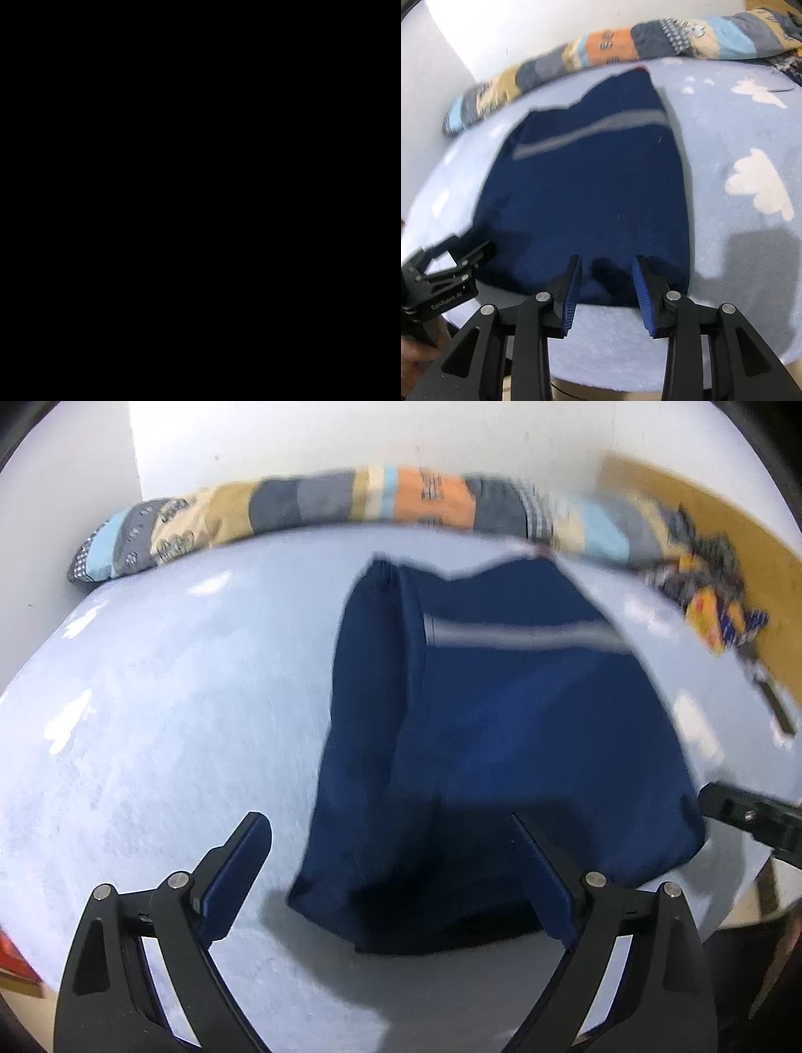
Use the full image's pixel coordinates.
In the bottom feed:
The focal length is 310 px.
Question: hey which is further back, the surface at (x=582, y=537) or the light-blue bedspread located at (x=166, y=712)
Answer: The surface at (x=582, y=537).

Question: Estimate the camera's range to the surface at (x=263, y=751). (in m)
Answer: 0.199 m.

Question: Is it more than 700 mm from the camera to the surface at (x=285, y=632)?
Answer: No.

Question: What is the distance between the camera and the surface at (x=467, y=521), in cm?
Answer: 52.7 cm.

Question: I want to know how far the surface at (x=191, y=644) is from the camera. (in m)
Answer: 0.283 m.

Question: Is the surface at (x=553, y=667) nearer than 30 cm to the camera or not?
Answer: Yes.

